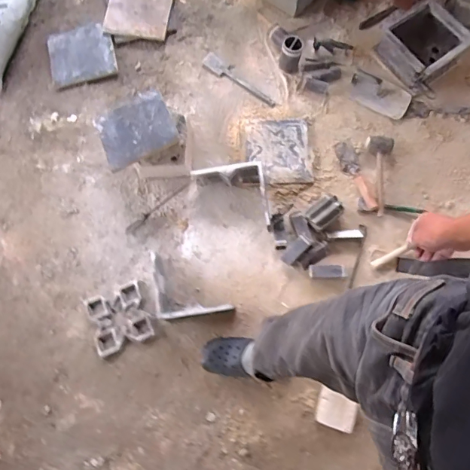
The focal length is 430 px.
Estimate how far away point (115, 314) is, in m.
1.398
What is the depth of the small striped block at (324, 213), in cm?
146.0
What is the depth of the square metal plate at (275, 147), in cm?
154.8
